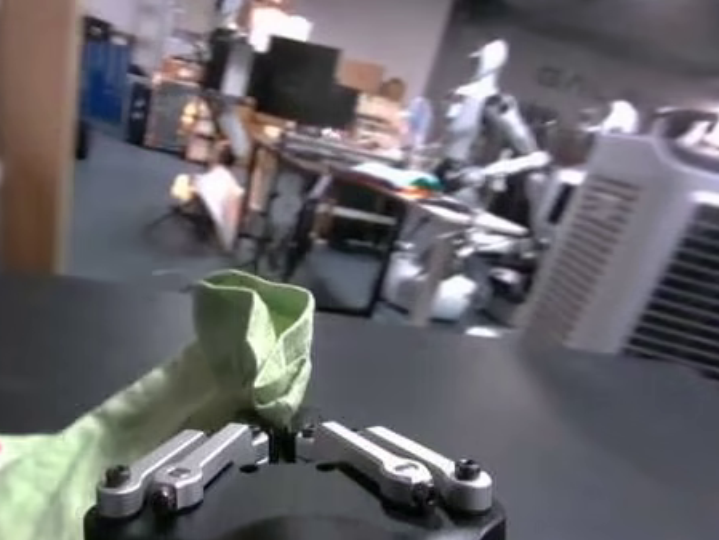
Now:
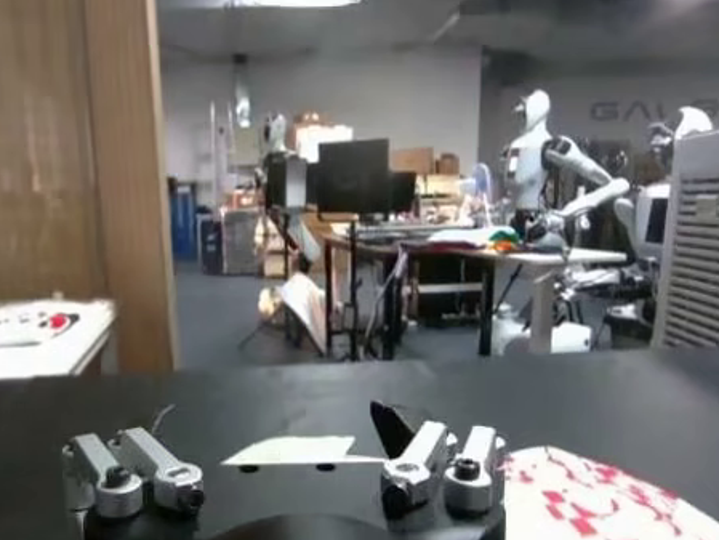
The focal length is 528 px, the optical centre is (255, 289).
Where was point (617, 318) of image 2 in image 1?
[499, 279]
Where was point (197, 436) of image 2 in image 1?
[41, 364]
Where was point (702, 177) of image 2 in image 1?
[609, 177]
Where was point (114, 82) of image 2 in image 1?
out of view
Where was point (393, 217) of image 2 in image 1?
[327, 132]
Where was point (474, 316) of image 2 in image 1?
[378, 248]
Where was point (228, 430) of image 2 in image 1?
[79, 361]
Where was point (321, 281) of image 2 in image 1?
[242, 178]
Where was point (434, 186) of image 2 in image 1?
[376, 109]
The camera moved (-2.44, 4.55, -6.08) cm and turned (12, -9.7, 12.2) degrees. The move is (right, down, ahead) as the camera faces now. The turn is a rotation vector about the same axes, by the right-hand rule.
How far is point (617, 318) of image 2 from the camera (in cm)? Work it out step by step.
Same point in image 1: (499, 279)
Lens distortion: small
With the camera's turn undone = (499, 279) rotated by (-12, 9.7, -12.2) degrees = (624, 327)
Disparity in y = 327 − 318 = 9 px, too small to triangulate
Depth ≈ 292.7 cm
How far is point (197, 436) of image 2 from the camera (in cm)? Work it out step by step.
Same point in image 1: (41, 364)
Lens distortion: small
With the camera's turn undone = (41, 364) rotated by (-12, 9.7, -12.2) degrees = (162, 510)
Disparity in y = 510 − 436 = 74 px
Pixels from centre = 510 − 289 = 221 px
Depth = (focal length × move down − pixels from centre × move ahead) ÷ disparity = (528 × 4.55 − 221 × (-6.08)) ÷ 74 = (2402.4 − (-1343.68)) ÷ 74 = 3746.08 ÷ 74 = 50.6 cm
